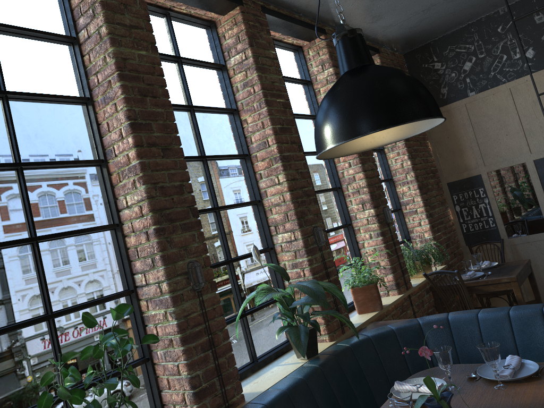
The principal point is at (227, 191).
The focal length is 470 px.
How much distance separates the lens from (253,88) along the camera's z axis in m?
3.28

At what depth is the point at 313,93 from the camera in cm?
433

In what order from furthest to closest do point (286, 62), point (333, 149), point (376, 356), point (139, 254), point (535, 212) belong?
point (535, 212), point (286, 62), point (376, 356), point (139, 254), point (333, 149)

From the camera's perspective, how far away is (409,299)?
4.08 meters

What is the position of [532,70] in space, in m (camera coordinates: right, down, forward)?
(3.21, -1.27, 4.92)

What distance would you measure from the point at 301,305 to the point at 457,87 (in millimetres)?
3859

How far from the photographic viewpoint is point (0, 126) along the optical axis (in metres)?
2.11

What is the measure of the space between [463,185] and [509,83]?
3.93ft

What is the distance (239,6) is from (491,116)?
3.44 m

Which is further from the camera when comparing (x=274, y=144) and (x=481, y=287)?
(x=481, y=287)

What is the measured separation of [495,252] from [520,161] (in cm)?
104

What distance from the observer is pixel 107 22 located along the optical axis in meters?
2.35

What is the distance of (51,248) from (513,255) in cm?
501

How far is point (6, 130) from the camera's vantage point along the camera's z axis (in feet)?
6.95

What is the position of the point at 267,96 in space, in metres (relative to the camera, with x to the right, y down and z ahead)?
(0.28, -0.66, 3.26)

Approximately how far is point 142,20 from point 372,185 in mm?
2538

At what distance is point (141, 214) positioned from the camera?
2.28 m

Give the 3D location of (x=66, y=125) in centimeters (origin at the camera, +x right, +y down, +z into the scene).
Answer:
(-81, -34, 236)

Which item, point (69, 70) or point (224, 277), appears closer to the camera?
point (69, 70)

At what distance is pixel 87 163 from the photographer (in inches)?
92.5

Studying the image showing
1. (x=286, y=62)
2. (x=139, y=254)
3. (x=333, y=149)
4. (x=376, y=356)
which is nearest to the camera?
(x=333, y=149)

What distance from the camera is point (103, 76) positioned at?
239 centimetres

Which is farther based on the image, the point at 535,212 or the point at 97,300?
the point at 535,212
